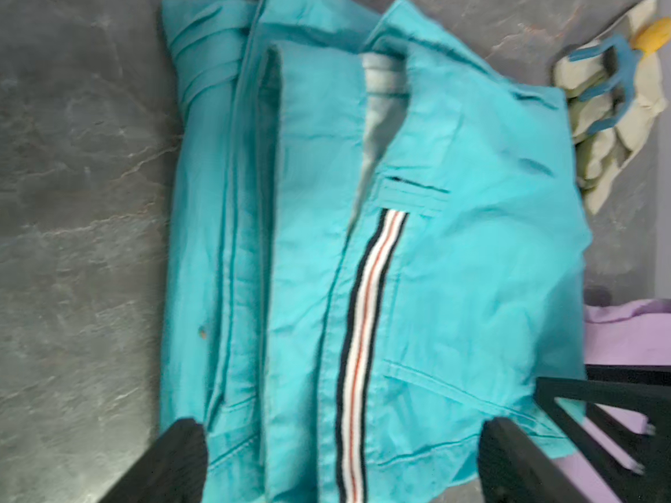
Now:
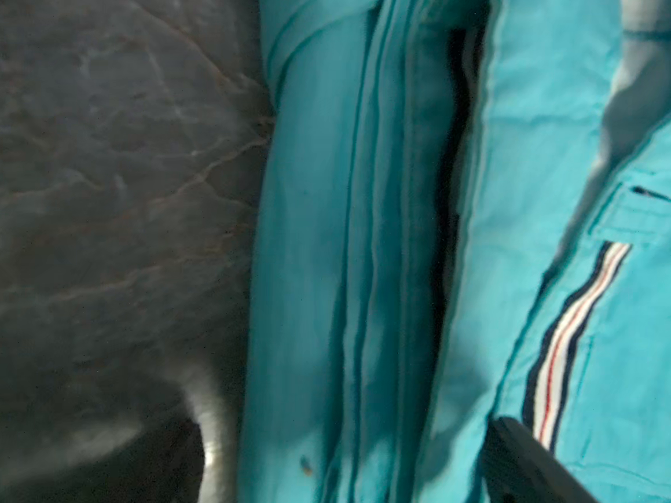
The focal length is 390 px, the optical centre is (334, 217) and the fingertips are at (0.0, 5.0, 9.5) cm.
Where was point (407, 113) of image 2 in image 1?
[257, 133]
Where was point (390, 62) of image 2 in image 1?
[244, 106]
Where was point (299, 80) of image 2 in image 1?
[194, 115]
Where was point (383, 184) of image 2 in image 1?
[243, 171]
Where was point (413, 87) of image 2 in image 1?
[259, 119]
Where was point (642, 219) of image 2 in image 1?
[403, 195]
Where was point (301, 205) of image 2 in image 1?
[196, 184]
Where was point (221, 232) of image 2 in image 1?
[147, 201]
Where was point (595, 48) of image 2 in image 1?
[346, 102]
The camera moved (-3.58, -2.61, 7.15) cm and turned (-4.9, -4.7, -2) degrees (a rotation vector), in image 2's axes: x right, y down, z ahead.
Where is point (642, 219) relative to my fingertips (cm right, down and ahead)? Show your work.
In image 1: (403, 195)
Lens distortion: small
Without the rotation = (403, 195) rotated by (4.9, 4.7, 2) degrees = (439, 164)
Disparity in x = 439 - 642 = -203 px
Pixels from centre = 439 - 334 = 105 px
Depth = (focal length * move right - pixels from centre * move ahead) / disparity = (390 * (-3.58) - 105 * 7.15) / (-203) = (-1396.2 - 750.75) / (-203) = -2146.95 / (-203) = 10.6 cm
Right of the camera = (x - centre x) * depth / focal length = (642 - 334) * 10.6 / 390 = 8.4 cm
Down from the camera = (y - centre y) * depth / focal length = (219 - 217) * 10.6 / 390 = 0.1 cm
From the fingertips = (right, down, depth) - fingertips = (8.4, 0.1, 10.6) - (0.0, 5.0, 9.5) = (8.4, -4.9, 1.1) cm
Between the fingers? no
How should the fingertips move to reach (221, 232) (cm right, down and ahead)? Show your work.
In image 1: (147, 201)
Lens distortion: small
Without the rotation = (147, 201) rotated by (4.9, 4.7, 2) degrees = (185, 163)
Disparity in y = 163 - 232 = -69 px
Pixels from centre = 163 - 217 = -54 px
Depth = (focal length * move down - pixels from centre * move ahead) / disparity = (390 * (-2.61) - (-54) * 7.15) / (-69) = (-1017.9 - (-386.1)) / (-69) = -631.8 / (-69) = 9.2 cm
Right of the camera = (x - centre x) * depth / focal length = (221 - 334) * 9.2 / 390 = -2.7 cm
Down from the camera = (y - centre y) * depth / focal length = (232 - 217) * 9.2 / 390 = 0.4 cm
From the fingertips = (right, down, depth) - fingertips = (-2.7, 0.4, 9.2) - (0.0, 5.0, 9.5) = (-2.7, -4.6, -0.3) cm
Between the fingers? no
